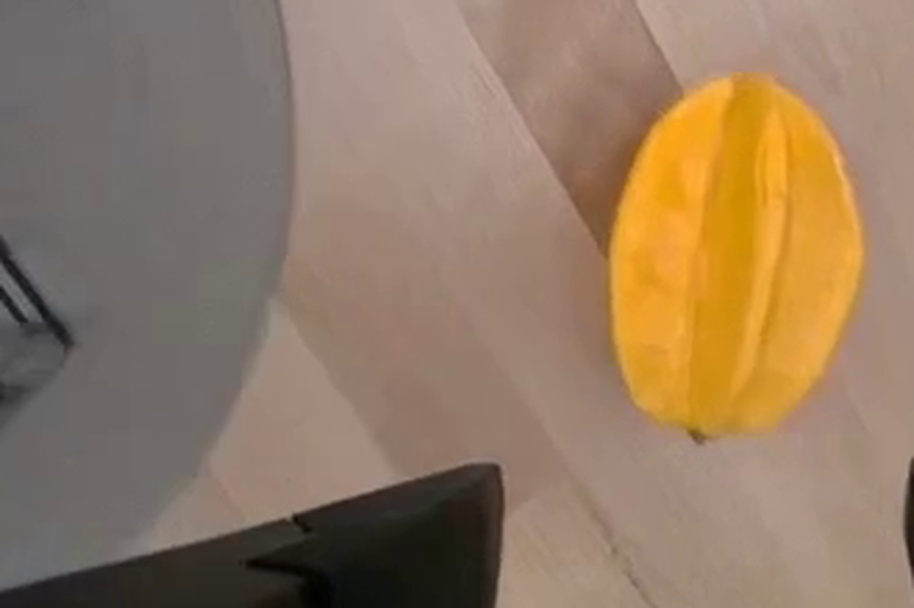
**So how far away from us is the yellow star fruit at pixel (737,251) in this picture in inches?**
approx. 9 inches

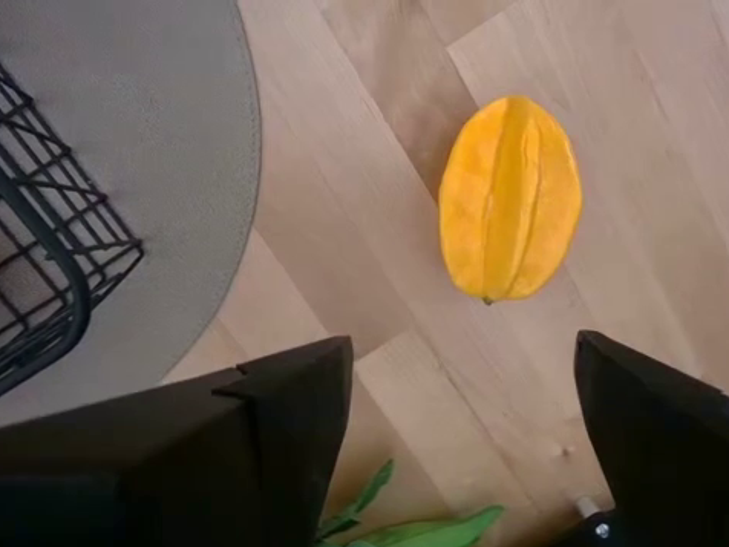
**So how far away from us is the yellow star fruit at pixel (510,201) in this picture in inches?**
approx. 9 inches

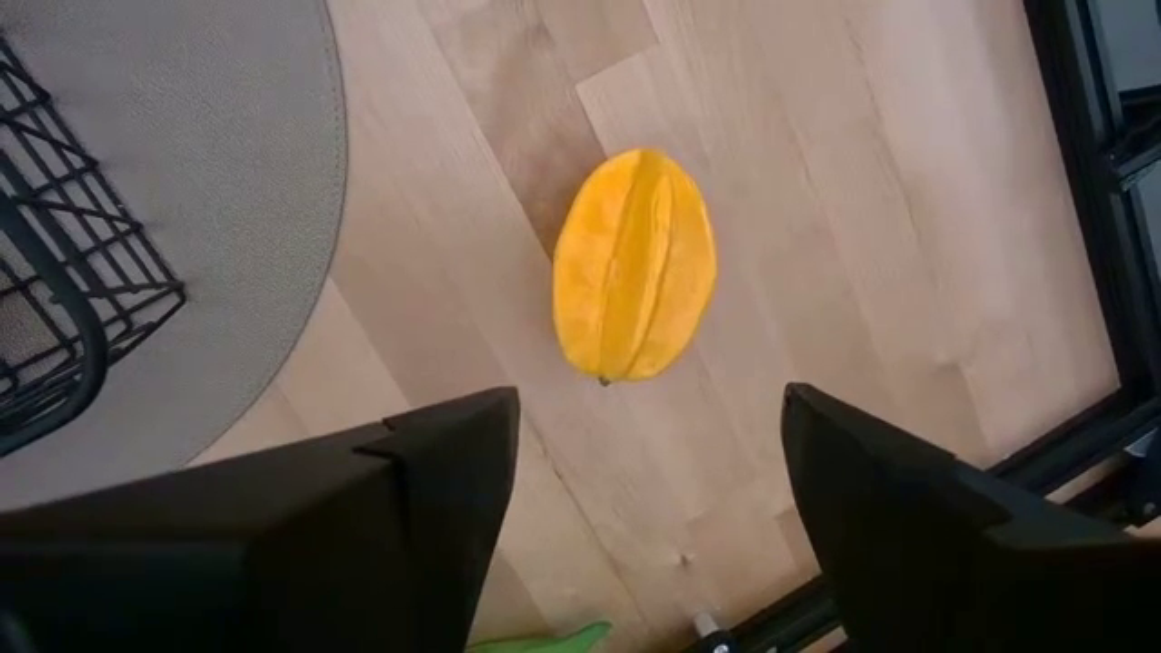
**So how far away from us is the tabletop at pixel (871,216) in this picture in inches?**
approx. 13 inches

